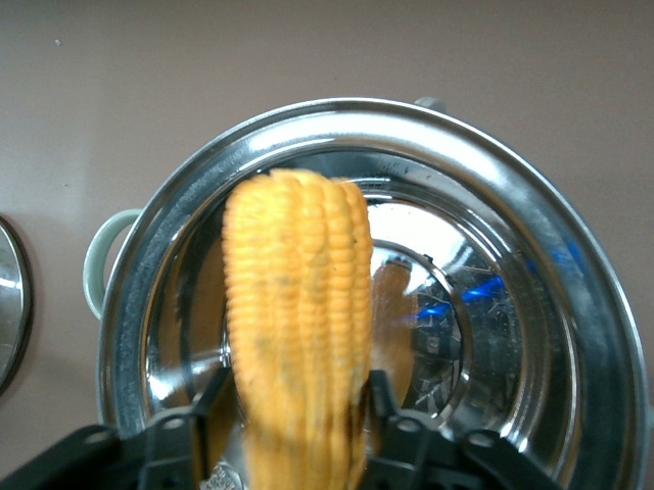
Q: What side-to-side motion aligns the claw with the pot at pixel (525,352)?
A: 108 millimetres right, more or less.
